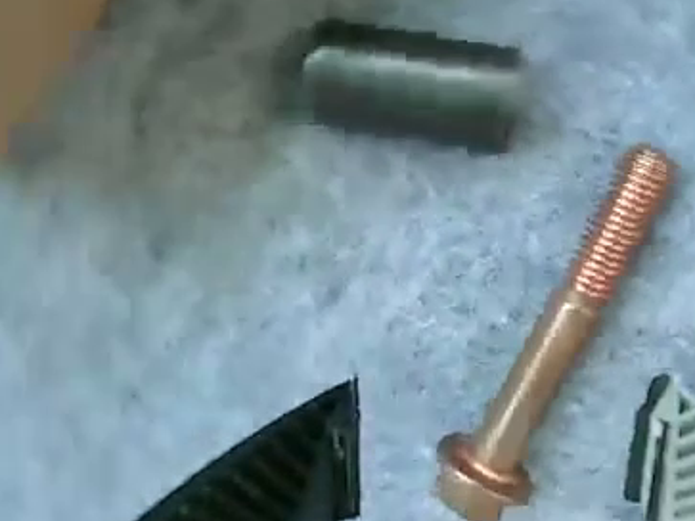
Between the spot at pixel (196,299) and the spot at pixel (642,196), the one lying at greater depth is the spot at pixel (196,299).
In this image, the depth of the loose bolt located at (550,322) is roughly 148 mm.
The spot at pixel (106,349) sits 167 mm from the camera.
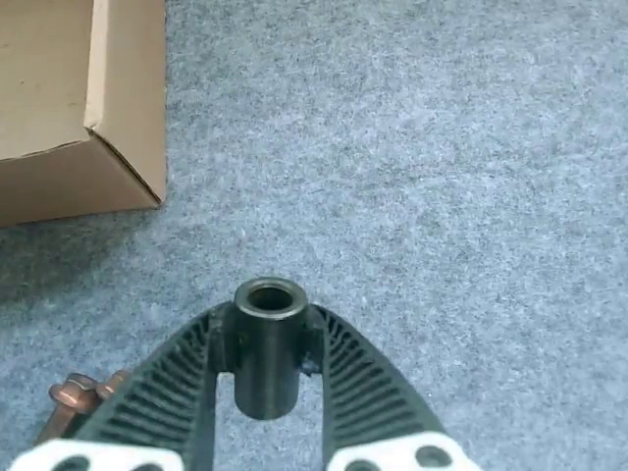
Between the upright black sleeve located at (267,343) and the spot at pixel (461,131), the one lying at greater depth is the spot at pixel (461,131).
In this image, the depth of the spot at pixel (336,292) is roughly 193 mm.
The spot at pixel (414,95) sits 225 mm from the camera.
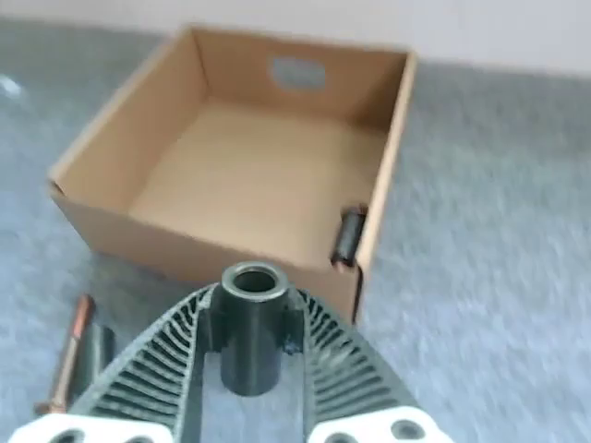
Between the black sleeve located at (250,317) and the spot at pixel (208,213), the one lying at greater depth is the spot at pixel (208,213).
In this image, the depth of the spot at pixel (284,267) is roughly 206 mm.
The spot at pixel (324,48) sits 316 mm from the camera.
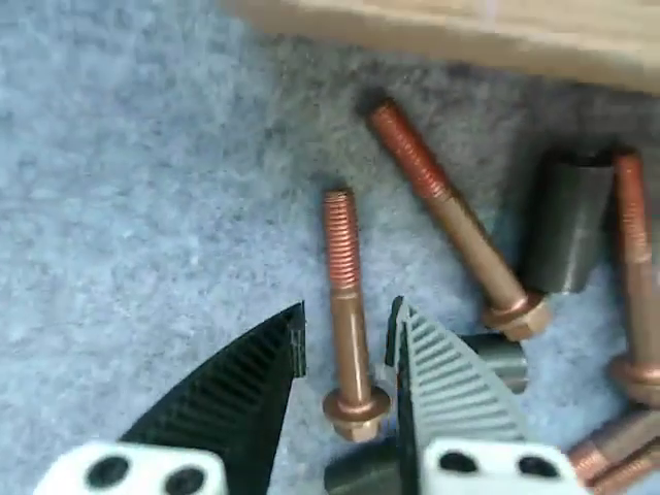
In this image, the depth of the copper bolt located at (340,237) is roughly 119 mm.
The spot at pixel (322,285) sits 130 mm from the camera.
